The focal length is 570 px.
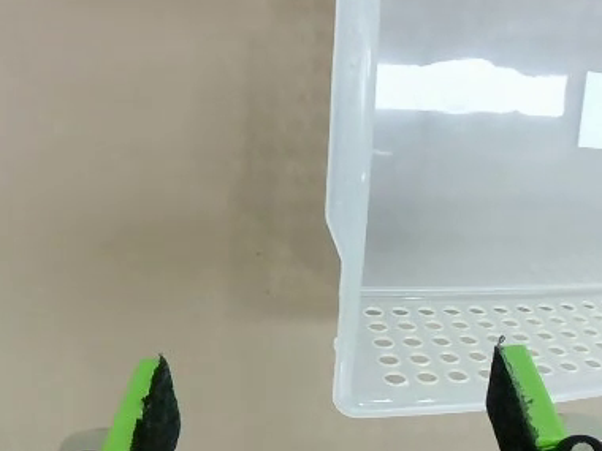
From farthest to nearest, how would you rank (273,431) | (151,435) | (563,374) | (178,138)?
(273,431) > (178,138) > (563,374) > (151,435)

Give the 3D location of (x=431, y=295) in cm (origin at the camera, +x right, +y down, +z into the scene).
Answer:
(6.0, 3.3, 26.0)

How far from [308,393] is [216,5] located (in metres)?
0.182

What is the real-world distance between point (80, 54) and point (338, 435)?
0.219m

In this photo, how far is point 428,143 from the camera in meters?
0.239

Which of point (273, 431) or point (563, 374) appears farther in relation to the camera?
point (273, 431)

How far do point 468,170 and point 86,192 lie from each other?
16.7 centimetres

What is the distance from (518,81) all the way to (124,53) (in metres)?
0.168

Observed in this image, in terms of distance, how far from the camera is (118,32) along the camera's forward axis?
0.218m

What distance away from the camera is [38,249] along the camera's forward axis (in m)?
0.244

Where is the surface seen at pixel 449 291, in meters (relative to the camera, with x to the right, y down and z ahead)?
(0.069, 0.031, 0.260)

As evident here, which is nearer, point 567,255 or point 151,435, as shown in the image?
point 151,435

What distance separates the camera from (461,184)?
0.803 feet

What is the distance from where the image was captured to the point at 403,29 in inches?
8.80

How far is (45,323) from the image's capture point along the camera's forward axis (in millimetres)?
255

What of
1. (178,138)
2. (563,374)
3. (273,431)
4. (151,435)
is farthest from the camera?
(273,431)

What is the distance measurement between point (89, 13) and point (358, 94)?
128 mm

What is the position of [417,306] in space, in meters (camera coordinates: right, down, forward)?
(0.052, 0.036, 0.252)

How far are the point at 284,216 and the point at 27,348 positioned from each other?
14.5 cm

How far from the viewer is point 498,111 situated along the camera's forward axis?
236 mm

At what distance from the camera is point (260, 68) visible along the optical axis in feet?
0.741

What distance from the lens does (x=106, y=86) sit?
22.4 cm

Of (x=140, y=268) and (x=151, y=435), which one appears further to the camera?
(x=140, y=268)
